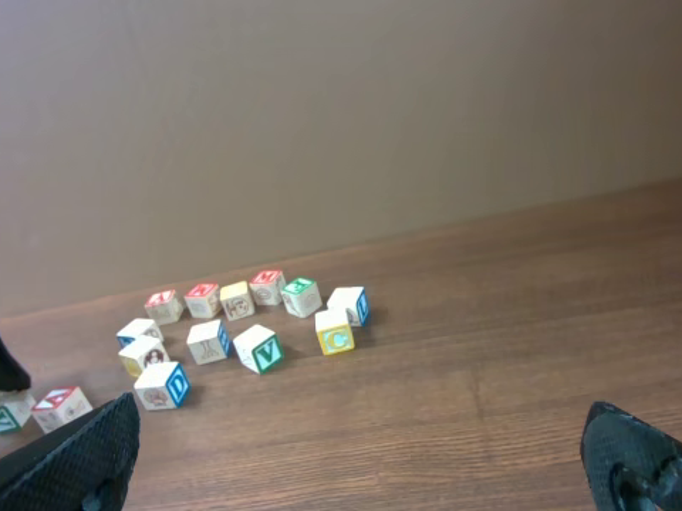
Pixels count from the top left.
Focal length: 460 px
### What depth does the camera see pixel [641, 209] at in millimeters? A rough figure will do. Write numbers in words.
five hundred thirty-two millimetres

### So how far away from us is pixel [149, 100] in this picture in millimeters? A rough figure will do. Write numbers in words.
five hundred fifty-nine millimetres

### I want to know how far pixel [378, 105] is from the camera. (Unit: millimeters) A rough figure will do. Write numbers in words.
five hundred fifty-four millimetres

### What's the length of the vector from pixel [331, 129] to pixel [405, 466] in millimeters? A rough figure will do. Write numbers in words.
four hundred one millimetres

